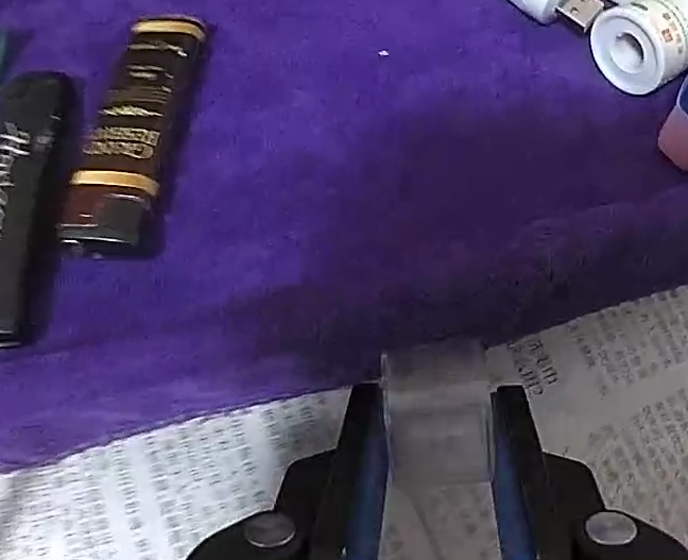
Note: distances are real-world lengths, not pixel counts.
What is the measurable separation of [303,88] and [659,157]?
0.352 ft

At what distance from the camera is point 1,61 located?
18.5cm

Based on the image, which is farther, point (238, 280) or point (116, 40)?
point (116, 40)

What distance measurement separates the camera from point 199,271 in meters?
0.154

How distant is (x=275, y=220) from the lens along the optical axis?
0.528ft

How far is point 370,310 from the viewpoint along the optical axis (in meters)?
0.116

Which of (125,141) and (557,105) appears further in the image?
(557,105)

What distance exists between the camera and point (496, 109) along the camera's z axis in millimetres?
180

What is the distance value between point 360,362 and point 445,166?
0.221 ft

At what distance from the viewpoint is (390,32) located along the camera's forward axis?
194 millimetres

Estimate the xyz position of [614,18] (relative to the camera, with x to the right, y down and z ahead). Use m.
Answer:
(0.080, -0.079, 0.174)

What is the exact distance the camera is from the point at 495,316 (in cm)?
12.9

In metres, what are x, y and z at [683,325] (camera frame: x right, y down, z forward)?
(0.089, 0.013, 0.155)

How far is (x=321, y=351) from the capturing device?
4.75 inches

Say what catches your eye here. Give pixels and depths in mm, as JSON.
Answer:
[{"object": "brown lighter", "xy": [132, 137], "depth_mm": 159}, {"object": "black tube", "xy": [12, 213], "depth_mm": 147}, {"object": "white tape roll", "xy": [652, 37], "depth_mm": 164}, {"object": "purple towel", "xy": [339, 137], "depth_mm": 174}]

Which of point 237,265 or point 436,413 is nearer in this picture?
point 436,413

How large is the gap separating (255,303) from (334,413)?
40mm

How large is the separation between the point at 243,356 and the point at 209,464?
38 millimetres
